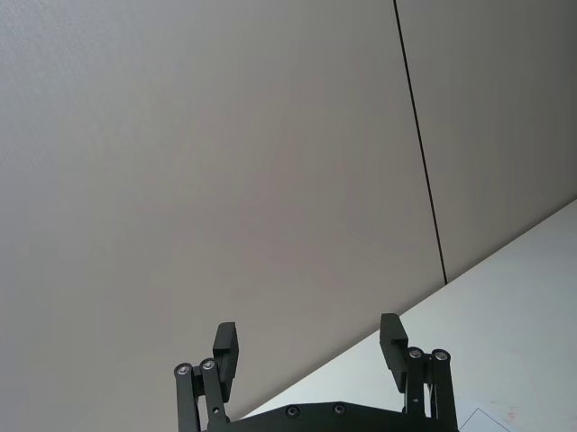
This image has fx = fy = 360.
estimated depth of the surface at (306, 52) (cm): 37
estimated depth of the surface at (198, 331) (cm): 36
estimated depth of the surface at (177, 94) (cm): 32
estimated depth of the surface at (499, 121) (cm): 52
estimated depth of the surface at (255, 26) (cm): 35
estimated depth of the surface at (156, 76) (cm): 31
